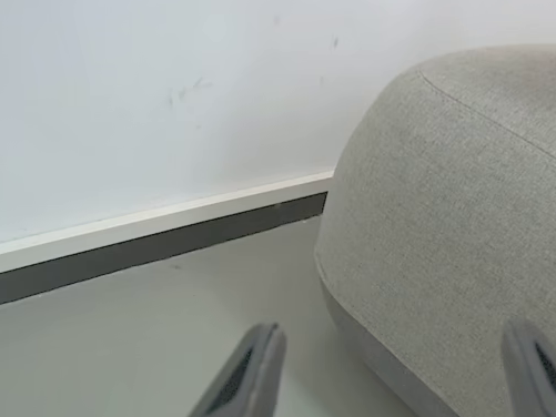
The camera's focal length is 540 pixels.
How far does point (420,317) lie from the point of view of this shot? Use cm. The camera is 42 centimeters from point (420,317).
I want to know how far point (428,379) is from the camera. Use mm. The depth is 428 millimeters.
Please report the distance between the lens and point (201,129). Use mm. It's about 630 millimeters away.
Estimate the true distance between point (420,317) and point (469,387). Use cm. Roughly 7 centimeters.
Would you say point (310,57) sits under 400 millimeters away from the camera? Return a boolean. false
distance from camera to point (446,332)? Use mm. Roughly 401 millimeters from the viewpoint.
